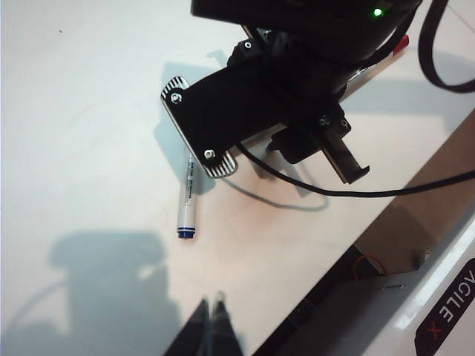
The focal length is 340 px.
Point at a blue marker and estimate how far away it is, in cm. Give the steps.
Position in the image: (187, 208)
Edges: (185, 238), (188, 158)
Size in pixels = √((188 - 185)² + (238 - 158)²) = 80 px
Real size ≈ 7.4 cm
Depth = focal length · real size / size in pixels = 340 · 7.4 / 80 = 31.4 cm
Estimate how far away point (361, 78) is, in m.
0.389
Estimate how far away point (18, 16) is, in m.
0.333
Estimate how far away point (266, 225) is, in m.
0.325
